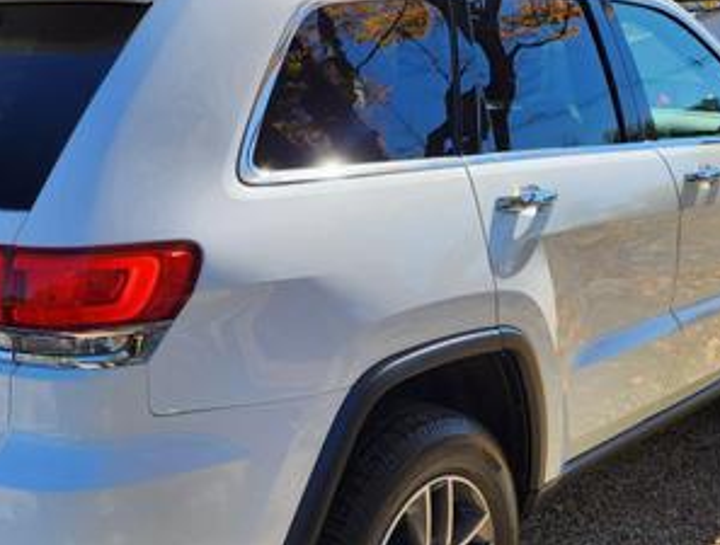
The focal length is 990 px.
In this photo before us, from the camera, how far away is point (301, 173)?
6.81 feet

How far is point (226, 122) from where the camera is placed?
1.97m

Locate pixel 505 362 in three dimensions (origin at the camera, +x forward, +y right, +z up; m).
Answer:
(2.56, 0.37, -0.23)

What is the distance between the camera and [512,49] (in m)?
2.81

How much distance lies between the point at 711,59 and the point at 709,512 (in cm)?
167

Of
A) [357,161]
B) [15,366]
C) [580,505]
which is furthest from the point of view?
[580,505]

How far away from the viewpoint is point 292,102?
2.13 metres

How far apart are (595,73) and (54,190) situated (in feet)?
6.27

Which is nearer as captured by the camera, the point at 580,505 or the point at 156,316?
the point at 156,316

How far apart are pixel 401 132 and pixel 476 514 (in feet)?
3.17

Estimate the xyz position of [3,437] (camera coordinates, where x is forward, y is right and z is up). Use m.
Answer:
(1.74, -0.65, -0.30)

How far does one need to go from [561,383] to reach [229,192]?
4.01ft

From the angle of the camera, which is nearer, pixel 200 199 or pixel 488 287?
pixel 200 199

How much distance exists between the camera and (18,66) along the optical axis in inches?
79.3

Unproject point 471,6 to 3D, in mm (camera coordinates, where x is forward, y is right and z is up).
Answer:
(2704, 290, 705)

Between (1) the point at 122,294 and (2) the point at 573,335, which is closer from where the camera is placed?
(1) the point at 122,294

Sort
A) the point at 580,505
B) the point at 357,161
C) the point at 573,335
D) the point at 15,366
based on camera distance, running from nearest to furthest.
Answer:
the point at 15,366 < the point at 357,161 < the point at 573,335 < the point at 580,505

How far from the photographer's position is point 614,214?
289 centimetres

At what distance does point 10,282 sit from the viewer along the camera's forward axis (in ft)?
5.60

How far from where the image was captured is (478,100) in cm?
263

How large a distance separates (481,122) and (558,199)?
0.30 m

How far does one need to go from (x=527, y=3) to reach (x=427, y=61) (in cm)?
57

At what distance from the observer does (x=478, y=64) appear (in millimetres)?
2675
